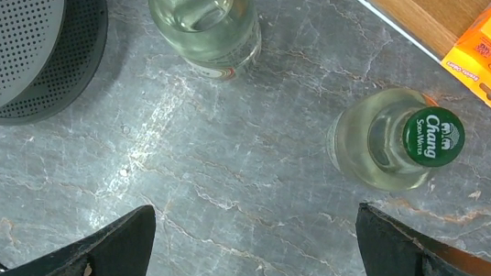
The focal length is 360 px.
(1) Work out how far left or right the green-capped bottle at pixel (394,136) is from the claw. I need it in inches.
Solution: Something like 2.6 inches to the right.
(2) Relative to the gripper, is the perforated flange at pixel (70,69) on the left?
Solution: yes
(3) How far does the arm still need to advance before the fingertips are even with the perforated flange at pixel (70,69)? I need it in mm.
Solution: 207 millimeters more.
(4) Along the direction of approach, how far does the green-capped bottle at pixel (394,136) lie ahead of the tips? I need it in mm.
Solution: 39 millimeters more.
